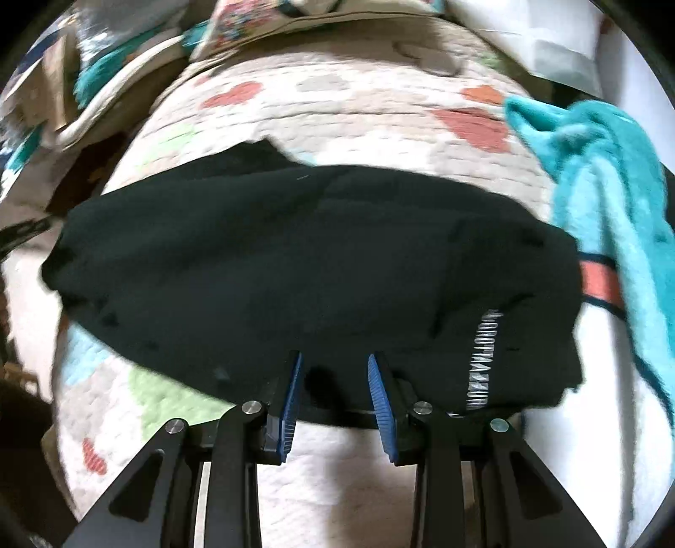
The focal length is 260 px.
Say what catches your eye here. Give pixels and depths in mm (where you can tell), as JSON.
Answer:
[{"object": "quilted bedspread", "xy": [379, 97], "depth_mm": 238}, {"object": "teal towel", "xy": [611, 202]}, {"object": "black pants", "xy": [304, 261], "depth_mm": 149}]

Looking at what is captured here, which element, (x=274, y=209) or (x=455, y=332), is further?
(x=274, y=209)

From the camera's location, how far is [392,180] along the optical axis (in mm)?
155

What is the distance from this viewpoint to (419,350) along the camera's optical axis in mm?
130

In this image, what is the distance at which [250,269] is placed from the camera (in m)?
0.153

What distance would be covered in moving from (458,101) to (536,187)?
0.480 feet

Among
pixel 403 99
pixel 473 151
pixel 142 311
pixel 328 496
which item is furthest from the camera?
pixel 403 99

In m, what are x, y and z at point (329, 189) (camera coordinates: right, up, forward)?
(-0.003, 0.065, 0.158)

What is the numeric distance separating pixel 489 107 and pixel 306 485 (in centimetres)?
41.8

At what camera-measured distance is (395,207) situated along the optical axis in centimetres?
14.9

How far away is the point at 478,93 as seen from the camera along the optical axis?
0.236 meters

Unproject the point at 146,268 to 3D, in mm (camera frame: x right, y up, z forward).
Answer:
(-146, 18, 163)

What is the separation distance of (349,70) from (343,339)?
1.180ft

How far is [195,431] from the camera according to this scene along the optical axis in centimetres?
6.7

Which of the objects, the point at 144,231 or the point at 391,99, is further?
the point at 391,99

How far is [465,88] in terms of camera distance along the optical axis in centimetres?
24.1

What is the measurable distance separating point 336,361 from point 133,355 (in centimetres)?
15.8

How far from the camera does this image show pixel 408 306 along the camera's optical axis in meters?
0.133
